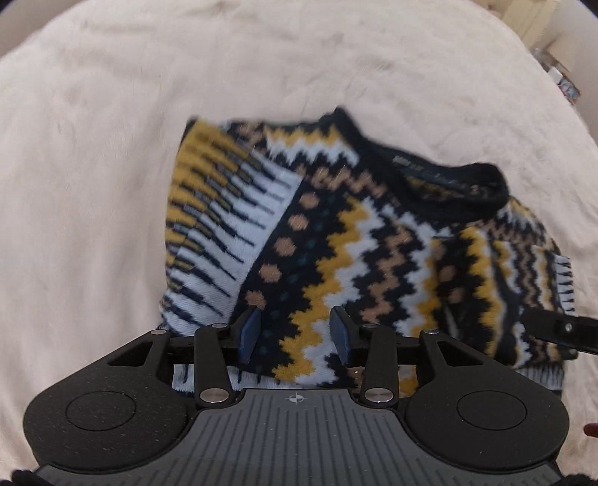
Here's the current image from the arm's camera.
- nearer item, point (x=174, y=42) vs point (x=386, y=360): Point (x=386, y=360)
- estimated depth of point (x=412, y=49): 0.323 metres
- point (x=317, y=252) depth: 0.164 metres
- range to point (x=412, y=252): 0.173 metres
